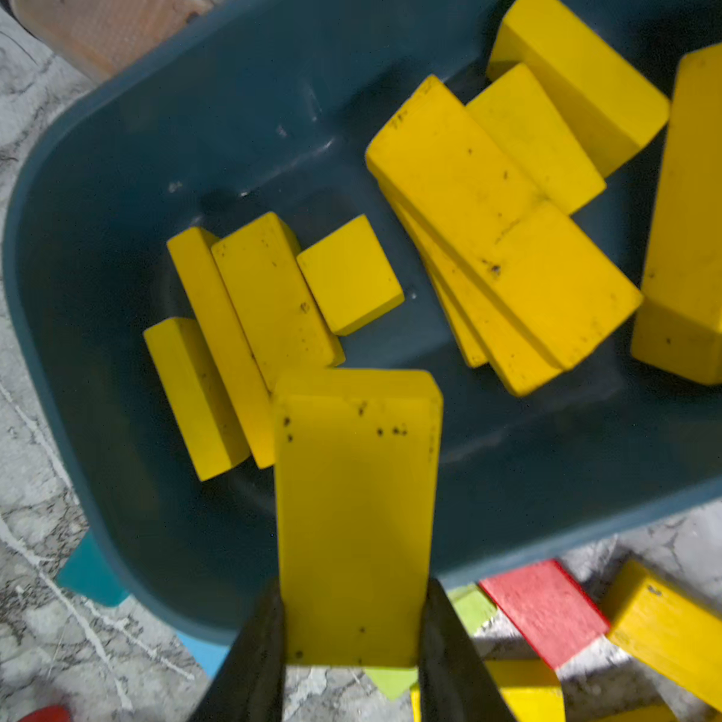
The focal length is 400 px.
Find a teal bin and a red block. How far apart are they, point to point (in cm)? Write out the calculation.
Teal bin: pixel (233, 129), depth ~ 14.4 cm
Red block: pixel (543, 600), depth ~ 15.1 cm
Difference across the image ~ 19.7 cm
Depth difference = 15.1 - 14.4 = 0.7 cm
Straight-line distance = sqrt(difference across the image**2 + depth difference**2) = sqrt(19.7**2 + 0.7**2) = 19.7 cm
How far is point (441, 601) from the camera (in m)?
0.08
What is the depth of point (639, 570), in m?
0.15
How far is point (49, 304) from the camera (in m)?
0.13
